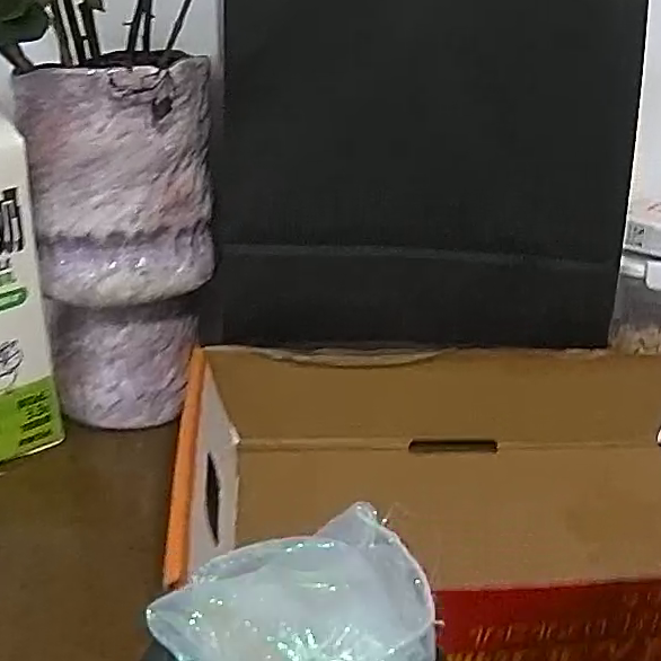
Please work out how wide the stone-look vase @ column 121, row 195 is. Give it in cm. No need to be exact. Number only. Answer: 11
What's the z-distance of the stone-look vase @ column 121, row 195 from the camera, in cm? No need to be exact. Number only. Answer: 46
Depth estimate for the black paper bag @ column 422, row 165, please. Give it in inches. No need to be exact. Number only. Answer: 19
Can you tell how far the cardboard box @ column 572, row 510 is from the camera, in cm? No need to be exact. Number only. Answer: 48
